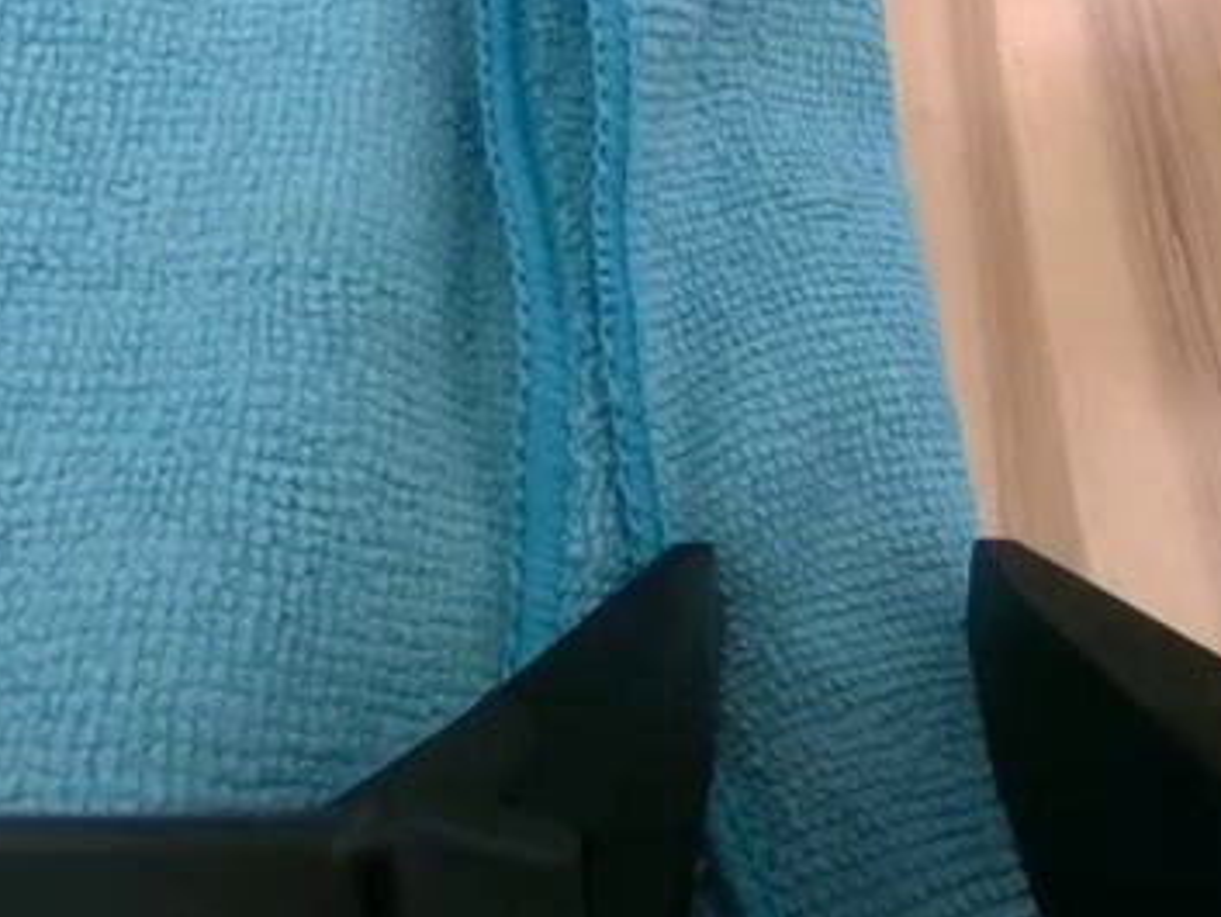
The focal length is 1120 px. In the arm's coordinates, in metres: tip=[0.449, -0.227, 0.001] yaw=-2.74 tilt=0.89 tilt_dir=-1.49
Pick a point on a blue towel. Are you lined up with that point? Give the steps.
Blue towel: at (271, 250)
Going straight down, the gripper lands at: (833, 594)
Gap right in the image ≈ -0.056 m
Gap up in the image ≈ 0.026 m
Image right, in the arm's axes = (cos(yaw), sin(yaw)) = (cos(-2.74), sin(-2.74)) = (-0.920, -0.391)
Image up, in the arm's axes = (-sin(yaw), cos(yaw)) = (0.391, -0.920)
Move = gap right · image right + gap up · image up = -0.056 · (-0.920, -0.391) + 0.026 · (0.391, -0.920) = (0.062, -0.002) m
Goal = tip + move = (0.449, -0.227) + (0.062, -0.002) = (0.511, -0.229) m
Distance to move = √(0.062² + (-0.002)²) = 0.062 m
Lined up (within 0.02 m)? 0.062 ≥ 0.02, so no
